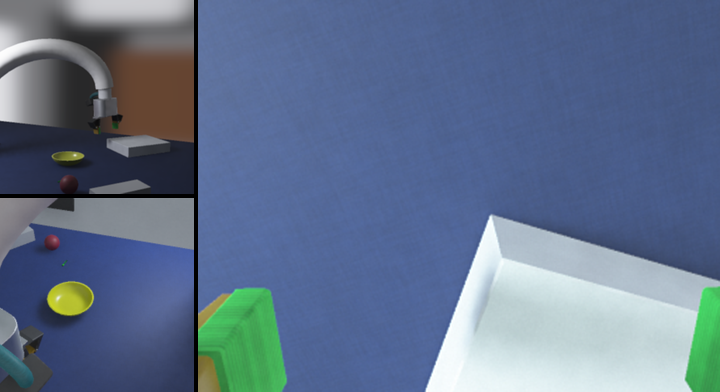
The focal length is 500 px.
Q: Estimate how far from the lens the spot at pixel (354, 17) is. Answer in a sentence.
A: It's about 5.9 in away.
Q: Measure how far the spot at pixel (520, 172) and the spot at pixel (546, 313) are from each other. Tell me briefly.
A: About 1.9 in apart.
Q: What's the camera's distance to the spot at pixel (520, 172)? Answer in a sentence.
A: It's roughly 6.5 in from the lens.
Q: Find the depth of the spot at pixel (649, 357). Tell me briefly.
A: Close to 5.9 in.
